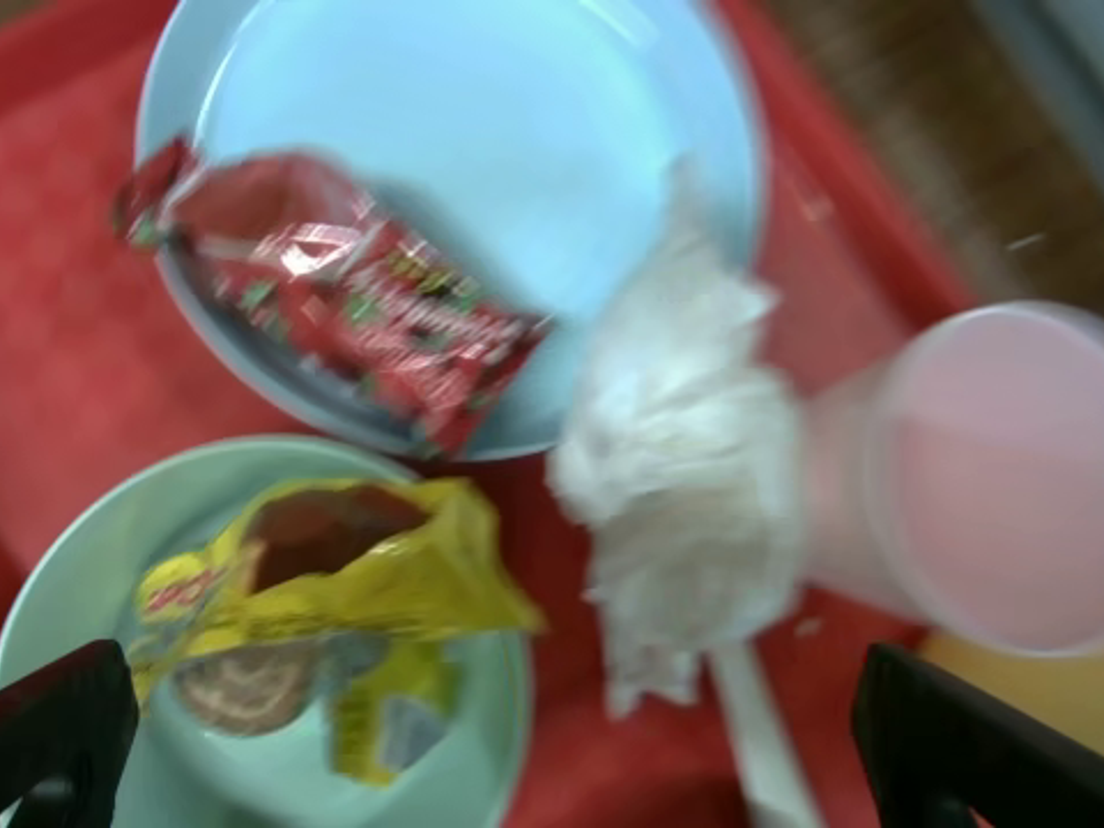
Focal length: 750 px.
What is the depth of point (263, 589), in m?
0.149
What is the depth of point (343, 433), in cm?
20.9
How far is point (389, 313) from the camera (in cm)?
19.9
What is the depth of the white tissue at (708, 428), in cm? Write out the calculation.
Real size ≈ 6.1 cm
Edges: (550, 462), (797, 409)
Apparent size = √((797 - 550)² + (462 - 409)²) = 253 px
Depth = focal length × real size / apparent size = 750 × 6.1 / 253 = 18.1 cm
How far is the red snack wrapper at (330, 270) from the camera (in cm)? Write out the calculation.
Real size ≈ 10.9 cm
Edges: (159, 154), (505, 389)
Apparent size = √((505 - 159)² + (389 - 154)²) = 418 px
Depth = focal length × real size / apparent size = 750 × 10.9 / 418 = 19.6 cm
